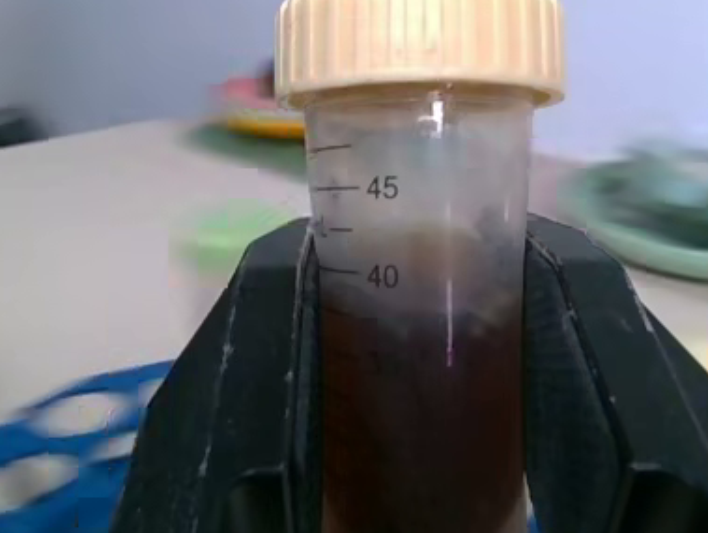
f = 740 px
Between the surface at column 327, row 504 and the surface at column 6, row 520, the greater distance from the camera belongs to the surface at column 6, row 520.
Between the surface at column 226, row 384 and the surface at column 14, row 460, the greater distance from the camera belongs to the surface at column 14, row 460.
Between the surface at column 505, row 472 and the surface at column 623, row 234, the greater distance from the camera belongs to the surface at column 623, row 234.
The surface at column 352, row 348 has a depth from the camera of 8.1 cm.
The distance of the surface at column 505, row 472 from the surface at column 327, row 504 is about 2.0 cm.
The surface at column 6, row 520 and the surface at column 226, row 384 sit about 18.1 cm from each other.
